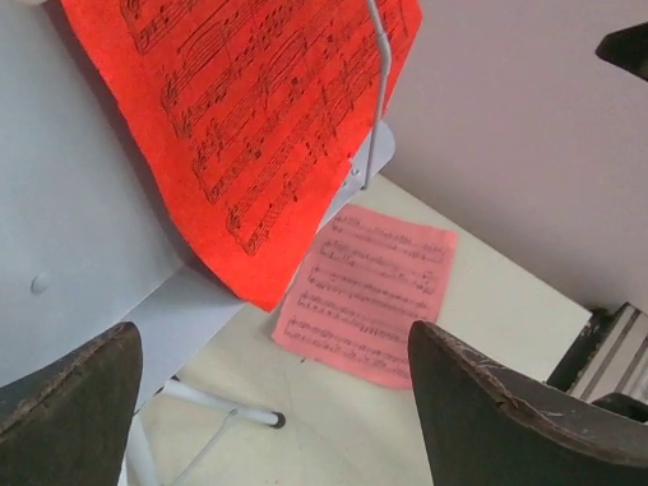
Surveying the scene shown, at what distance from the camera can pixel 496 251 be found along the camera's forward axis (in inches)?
34.95

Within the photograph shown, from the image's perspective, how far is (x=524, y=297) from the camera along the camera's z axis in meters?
0.840

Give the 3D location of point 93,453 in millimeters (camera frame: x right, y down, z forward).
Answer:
(-48, 44, 107)

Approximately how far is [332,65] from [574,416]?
232 mm

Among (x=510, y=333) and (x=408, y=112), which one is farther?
(x=408, y=112)

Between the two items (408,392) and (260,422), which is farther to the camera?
(408,392)

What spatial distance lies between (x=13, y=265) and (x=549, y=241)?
2.733 ft

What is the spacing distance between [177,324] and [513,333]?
2.141 ft

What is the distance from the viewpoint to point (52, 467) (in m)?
0.088

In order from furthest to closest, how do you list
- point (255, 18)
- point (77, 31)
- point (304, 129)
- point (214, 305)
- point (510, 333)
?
1. point (510, 333)
2. point (304, 129)
3. point (214, 305)
4. point (255, 18)
5. point (77, 31)

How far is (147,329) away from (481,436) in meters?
0.174

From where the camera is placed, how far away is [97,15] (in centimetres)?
15.3

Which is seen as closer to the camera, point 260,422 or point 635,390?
point 260,422

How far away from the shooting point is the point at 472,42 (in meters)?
0.783

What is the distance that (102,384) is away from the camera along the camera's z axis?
0.374ft

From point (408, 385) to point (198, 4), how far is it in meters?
0.611

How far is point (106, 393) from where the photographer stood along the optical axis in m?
0.117

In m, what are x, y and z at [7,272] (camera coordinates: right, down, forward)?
(-0.105, 0.010, 0.172)

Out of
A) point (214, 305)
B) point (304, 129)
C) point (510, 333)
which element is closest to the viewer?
point (214, 305)

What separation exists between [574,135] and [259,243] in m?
0.634

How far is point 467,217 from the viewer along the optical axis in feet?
3.119

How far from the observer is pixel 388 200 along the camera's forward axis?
93.0cm

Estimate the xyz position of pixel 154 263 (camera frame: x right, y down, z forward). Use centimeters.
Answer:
(-7.6, 0.9, 24.1)
